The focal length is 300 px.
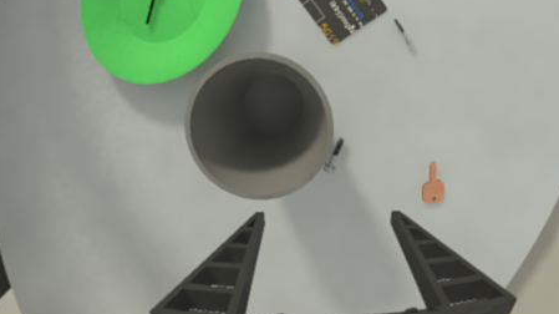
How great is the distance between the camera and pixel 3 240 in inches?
12.81

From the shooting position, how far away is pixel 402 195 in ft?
0.829

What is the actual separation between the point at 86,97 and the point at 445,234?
37.2cm

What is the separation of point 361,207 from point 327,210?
3.0 cm

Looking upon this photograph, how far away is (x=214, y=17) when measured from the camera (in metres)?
0.207

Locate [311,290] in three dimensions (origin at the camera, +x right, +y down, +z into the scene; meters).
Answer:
(0.031, 0.138, 0.292)

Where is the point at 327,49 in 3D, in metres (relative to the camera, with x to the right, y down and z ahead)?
(0.036, -0.082, 0.220)

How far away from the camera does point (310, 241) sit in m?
0.272

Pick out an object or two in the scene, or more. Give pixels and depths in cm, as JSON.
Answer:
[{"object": "bolt", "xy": [333, 156], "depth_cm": 23.9}, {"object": "cup", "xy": [259, 126], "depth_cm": 23.9}, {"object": "plate", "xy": [180, 3], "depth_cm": 21.4}, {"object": "key", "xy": [432, 187], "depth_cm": 24.5}]

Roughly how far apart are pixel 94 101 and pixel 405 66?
0.277 metres

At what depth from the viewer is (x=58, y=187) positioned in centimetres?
28.1

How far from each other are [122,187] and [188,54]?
0.147 meters

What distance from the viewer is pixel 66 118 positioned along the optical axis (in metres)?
0.255

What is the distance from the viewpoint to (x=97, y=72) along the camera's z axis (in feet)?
0.785

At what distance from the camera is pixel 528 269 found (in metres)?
0.402
